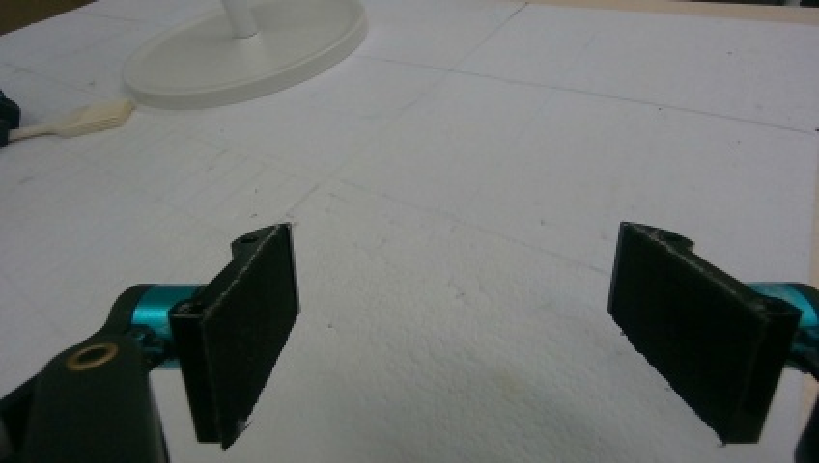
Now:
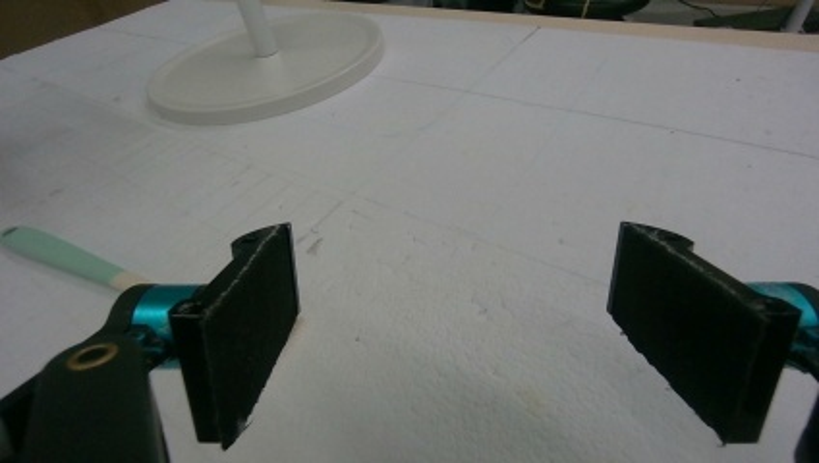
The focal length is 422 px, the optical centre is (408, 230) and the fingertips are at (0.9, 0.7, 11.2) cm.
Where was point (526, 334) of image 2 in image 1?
[503, 318]
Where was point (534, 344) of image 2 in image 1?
[511, 328]
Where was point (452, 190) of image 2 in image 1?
[433, 170]
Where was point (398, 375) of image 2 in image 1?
[371, 362]
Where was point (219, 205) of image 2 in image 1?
[193, 190]
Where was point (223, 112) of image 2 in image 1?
[199, 95]
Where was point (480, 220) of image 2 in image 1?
[459, 202]
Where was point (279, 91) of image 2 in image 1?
[258, 72]
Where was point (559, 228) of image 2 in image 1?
[540, 209]
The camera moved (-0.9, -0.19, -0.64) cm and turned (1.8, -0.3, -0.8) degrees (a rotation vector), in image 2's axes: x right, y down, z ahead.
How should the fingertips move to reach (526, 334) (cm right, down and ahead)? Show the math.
Same point in image 1: (503, 318)
Lens distortion: small
With the camera's turn undone = (503, 318) rotated by (-1.8, 0.3, 0.8) degrees = (505, 333)
Disparity in x = 505 - 526 = -21 px
Pixels from centre = 505 - 408 = 97 px
Depth = (focal length * move right - pixels from centre * move ahead) / disparity = (422 * (-0.9) - 97 * (-0.64)) / (-21) = (-379.8 - (-62.08)) / (-21) = -317.72 / (-21) = 15.1 cm
Right of the camera = (x - centre x) * depth / focal length = (526 - 408) * 15.1 / 422 = 4.2 cm
Down from the camera = (y - centre y) * depth / focal length = (334 - 230) * 15.1 / 422 = 3.7 cm
From the fingertips = (right, down, depth) - fingertips = (4.2, 3.7, 15.1) - (0.9, 0.7, 11.2) = (3.3, 3.0, 3.9) cm
Between the fingers? no
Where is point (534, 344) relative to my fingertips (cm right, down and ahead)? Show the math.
Same point in image 1: (511, 328)
Lens distortion: small
With the camera's turn undone = (511, 328) rotated by (-1.8, 0.3, 0.8) degrees = (513, 344)
Disparity in x = 513 - 534 = -21 px
Pixels from centre = 513 - 408 = 105 px
Depth = (focal length * move right - pixels from centre * move ahead) / disparity = (422 * (-0.9) - 105 * (-0.64)) / (-21) = (-379.8 - (-67.2)) / (-21) = -312.6 / (-21) = 14.9 cm
Right of the camera = (x - centre x) * depth / focal length = (534 - 408) * 14.9 / 422 = 4.4 cm
Down from the camera = (y - centre y) * depth / focal length = (344 - 230) * 14.9 / 422 = 4.0 cm
From the fingertips = (right, down, depth) - fingertips = (4.4, 4.0, 14.9) - (0.9, 0.7, 11.2) = (3.5, 3.3, 3.7) cm
Between the fingers? no
